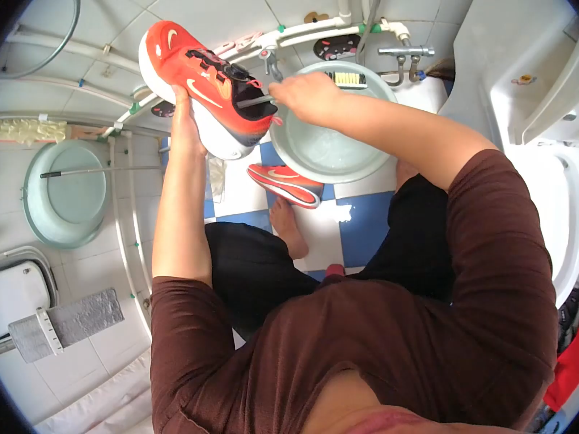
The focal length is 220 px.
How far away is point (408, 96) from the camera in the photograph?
0.622 m

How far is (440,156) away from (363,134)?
0.340 ft

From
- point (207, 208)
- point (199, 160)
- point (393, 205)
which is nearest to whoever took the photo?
point (199, 160)

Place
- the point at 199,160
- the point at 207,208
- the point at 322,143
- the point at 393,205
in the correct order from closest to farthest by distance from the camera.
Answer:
the point at 199,160
the point at 393,205
the point at 322,143
the point at 207,208

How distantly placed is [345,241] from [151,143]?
829 mm

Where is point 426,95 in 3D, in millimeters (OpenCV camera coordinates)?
(488, -438, 599)

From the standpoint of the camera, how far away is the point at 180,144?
11.57 inches

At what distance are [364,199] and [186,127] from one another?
1.884 ft

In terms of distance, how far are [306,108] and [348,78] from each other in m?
0.108

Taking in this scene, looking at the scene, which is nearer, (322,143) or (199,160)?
(199,160)

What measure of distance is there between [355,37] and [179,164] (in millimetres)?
554

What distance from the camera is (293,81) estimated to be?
0.980 ft

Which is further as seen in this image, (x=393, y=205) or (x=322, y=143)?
(x=322, y=143)

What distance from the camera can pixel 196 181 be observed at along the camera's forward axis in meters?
0.323

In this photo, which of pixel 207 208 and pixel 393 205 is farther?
pixel 207 208

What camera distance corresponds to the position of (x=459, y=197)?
19.1 centimetres

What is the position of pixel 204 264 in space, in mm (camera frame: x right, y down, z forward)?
(-136, 76, 331)

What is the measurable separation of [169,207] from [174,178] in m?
0.045

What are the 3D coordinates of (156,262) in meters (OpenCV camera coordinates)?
(-0.213, 0.073, 0.305)

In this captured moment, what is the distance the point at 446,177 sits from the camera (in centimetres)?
21.4

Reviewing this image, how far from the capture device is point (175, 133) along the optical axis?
0.288m

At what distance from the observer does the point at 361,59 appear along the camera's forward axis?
0.557 metres

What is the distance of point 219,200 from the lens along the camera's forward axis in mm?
846
